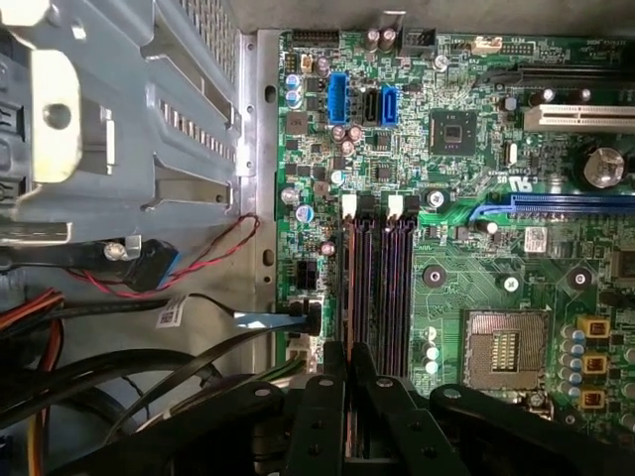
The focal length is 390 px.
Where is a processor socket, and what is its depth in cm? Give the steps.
Location: (501, 348)
Edges: (464, 350), (545, 350)
Size in pixels = 545 - 464 = 81 px
Real size ~ 4.2 cm
Distance = focal length * real size / size in pixels = 390 * 4.2 / 81 = 20.2 cm
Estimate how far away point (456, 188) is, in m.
0.20
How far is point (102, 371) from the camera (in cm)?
15.9
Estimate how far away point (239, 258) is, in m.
0.21
